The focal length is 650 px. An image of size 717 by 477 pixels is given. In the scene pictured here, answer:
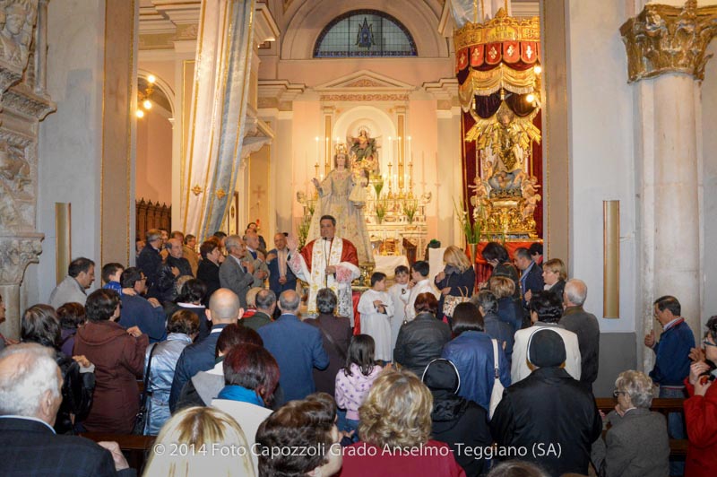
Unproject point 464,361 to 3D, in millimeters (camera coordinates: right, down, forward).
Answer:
(697, 809, 4289)

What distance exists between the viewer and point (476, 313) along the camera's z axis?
4469 mm

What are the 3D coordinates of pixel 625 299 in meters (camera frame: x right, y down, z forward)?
(2.73, 0.62, 6.68)

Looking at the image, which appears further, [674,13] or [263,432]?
[674,13]

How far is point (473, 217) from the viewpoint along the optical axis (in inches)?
566

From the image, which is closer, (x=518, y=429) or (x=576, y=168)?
(x=518, y=429)

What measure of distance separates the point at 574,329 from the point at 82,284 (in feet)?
13.7

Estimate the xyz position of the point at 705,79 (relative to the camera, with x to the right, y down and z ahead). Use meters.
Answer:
(3.73, -1.71, 7.02)

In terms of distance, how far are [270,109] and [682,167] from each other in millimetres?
16149

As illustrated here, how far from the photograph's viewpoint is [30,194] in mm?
6602

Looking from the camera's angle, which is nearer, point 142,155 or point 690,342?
point 690,342

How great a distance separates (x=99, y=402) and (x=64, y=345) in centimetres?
47

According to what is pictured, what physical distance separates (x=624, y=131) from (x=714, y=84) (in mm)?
1228

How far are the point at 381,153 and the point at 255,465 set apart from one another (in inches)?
763

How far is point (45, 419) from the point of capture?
229 centimetres

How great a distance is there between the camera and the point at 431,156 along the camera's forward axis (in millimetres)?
21141

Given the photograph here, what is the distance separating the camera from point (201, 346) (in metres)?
3.74

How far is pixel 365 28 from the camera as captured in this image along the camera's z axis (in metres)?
22.8

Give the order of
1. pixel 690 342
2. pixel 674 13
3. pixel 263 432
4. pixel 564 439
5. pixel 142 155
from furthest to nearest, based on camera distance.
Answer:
pixel 142 155
pixel 674 13
pixel 690 342
pixel 564 439
pixel 263 432

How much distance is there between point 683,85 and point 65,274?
257 inches

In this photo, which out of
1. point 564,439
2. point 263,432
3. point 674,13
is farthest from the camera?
point 674,13

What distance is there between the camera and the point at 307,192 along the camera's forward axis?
2067 centimetres

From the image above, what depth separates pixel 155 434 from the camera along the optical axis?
411 cm
